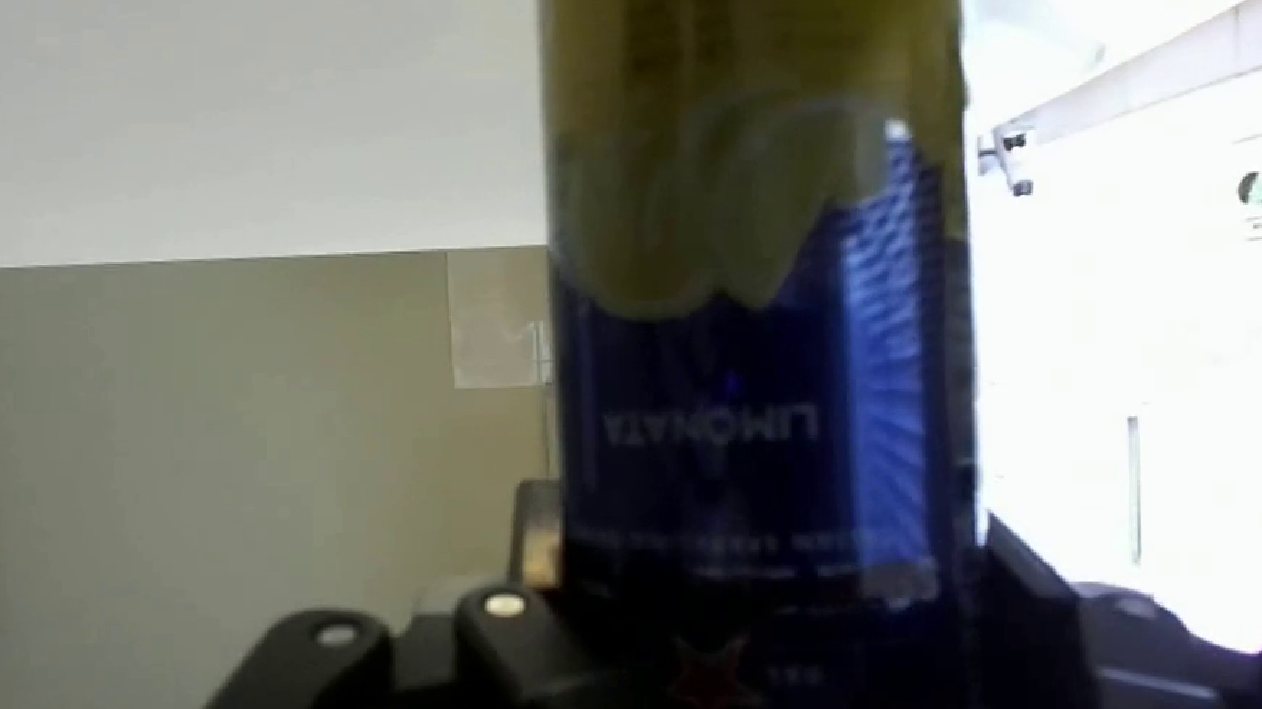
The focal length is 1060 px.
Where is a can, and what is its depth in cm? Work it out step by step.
Location: (751, 23)
Endpoints: (555, 345), (970, 331)
Span in pixels = √((970 - 555)² + (345 - 331)²) = 415 px
Physical span ≈ 5.1 cm
Depth = focal length × physical span / span in pixels = 1060 × 5.1 / 415 = 13.0 cm
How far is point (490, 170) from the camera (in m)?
0.30
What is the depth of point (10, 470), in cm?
209.6
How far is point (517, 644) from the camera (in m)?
0.12
